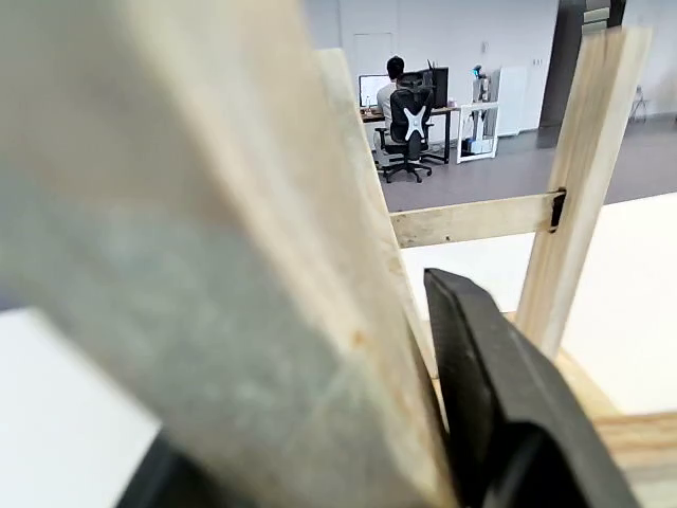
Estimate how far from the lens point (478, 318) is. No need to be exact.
3 inches
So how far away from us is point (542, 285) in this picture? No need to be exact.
9 inches
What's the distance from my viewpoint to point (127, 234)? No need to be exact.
2 inches
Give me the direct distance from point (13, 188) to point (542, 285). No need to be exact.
10 inches
